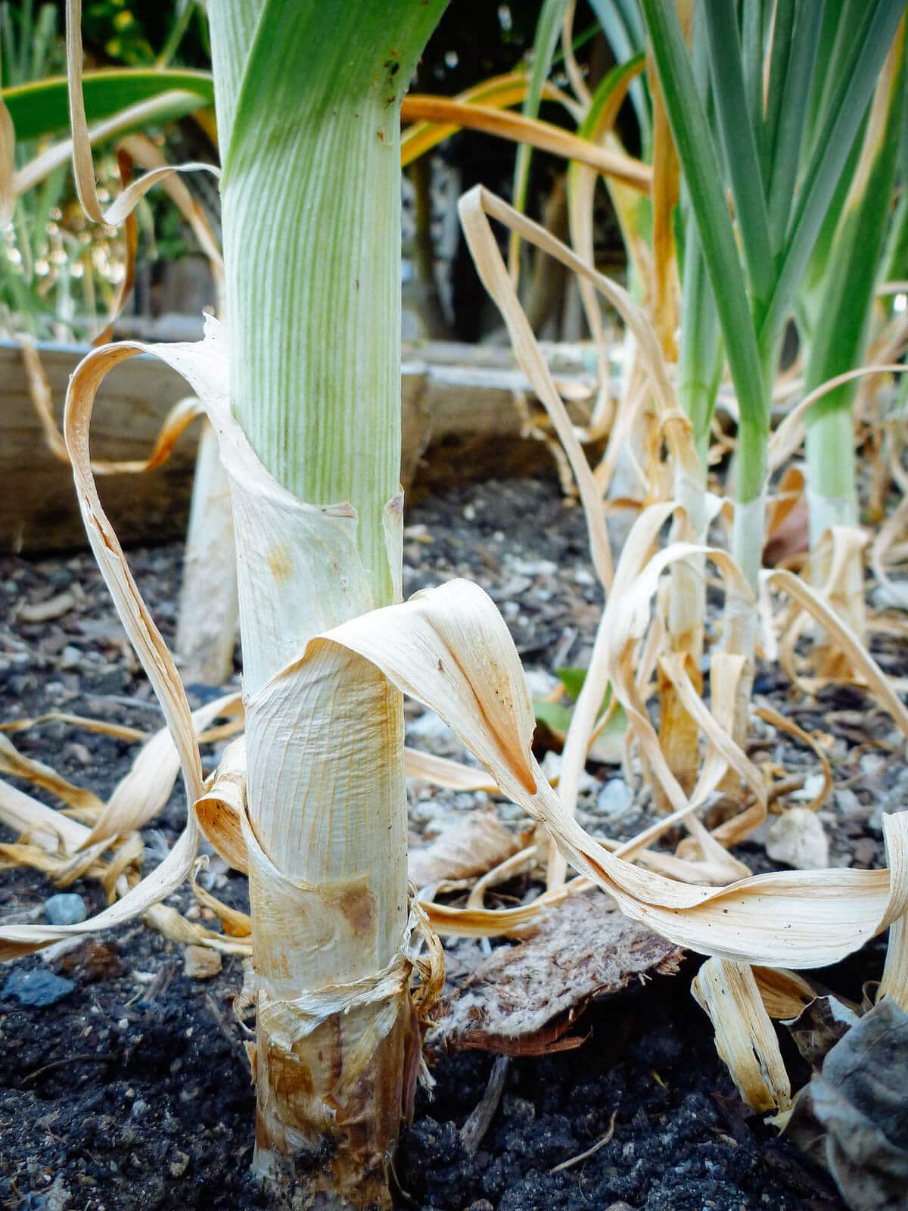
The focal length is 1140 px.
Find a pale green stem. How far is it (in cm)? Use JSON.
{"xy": [286, 593], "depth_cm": 26.2}
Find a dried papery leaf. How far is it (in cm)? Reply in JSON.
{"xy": [534, 361], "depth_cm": 38.9}
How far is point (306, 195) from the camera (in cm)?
24.9
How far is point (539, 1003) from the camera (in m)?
0.325
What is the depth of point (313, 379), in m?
0.254
